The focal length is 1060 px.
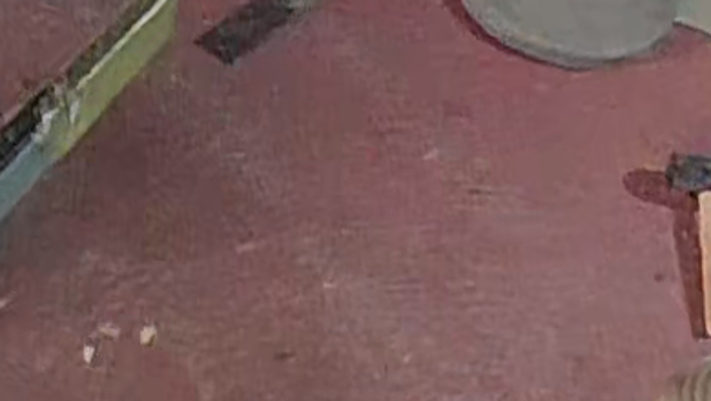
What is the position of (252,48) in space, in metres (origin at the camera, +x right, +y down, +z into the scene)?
(-0.177, -0.262, 1.803)

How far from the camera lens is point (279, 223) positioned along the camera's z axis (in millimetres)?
1628

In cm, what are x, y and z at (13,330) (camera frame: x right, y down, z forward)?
(-48.6, 18.5, 150.2)

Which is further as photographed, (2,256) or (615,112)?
(615,112)

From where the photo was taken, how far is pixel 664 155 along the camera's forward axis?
70.64 inches

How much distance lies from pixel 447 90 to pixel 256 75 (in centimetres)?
33.0

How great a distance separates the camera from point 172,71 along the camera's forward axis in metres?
1.678

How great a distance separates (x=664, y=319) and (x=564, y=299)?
0.505 feet

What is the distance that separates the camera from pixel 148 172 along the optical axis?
1.573m

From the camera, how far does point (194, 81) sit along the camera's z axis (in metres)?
1.688

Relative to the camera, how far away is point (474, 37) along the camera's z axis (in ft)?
6.261

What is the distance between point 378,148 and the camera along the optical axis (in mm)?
1745

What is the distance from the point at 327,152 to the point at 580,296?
1.510 ft

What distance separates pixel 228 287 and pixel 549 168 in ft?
1.904

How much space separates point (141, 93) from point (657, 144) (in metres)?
0.866

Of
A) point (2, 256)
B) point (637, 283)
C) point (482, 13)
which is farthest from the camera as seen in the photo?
point (482, 13)

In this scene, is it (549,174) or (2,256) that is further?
(549,174)

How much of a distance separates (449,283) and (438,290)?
0.090ft

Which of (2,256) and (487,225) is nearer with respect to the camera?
(2,256)

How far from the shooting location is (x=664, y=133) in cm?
181.8

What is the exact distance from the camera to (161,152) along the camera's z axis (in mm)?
1589

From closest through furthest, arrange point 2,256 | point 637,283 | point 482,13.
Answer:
1. point 2,256
2. point 637,283
3. point 482,13

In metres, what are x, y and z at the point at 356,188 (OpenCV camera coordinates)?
(0.001, -0.020, 1.698)
